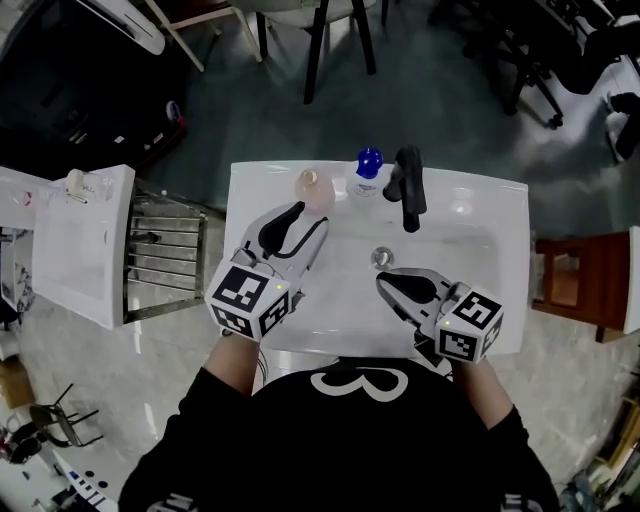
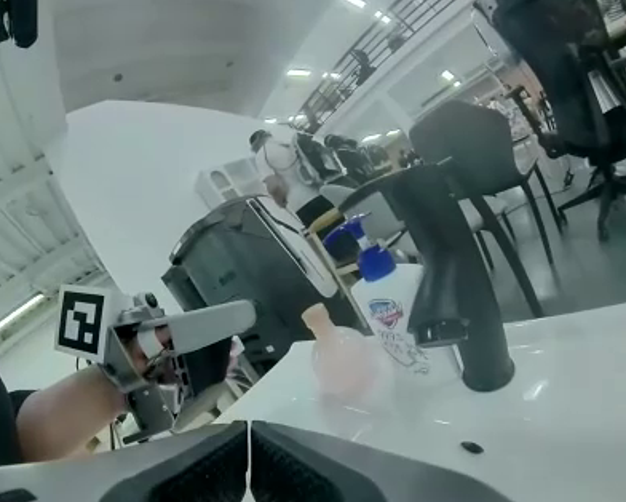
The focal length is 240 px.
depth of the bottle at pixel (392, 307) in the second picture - 0.6 feet
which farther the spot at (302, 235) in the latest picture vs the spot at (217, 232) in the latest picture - the spot at (302, 235) in the latest picture
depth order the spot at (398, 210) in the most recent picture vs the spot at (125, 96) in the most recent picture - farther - the spot at (125, 96) in the most recent picture
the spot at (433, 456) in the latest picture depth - 0.5 feet
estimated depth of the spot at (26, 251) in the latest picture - 5.5 feet
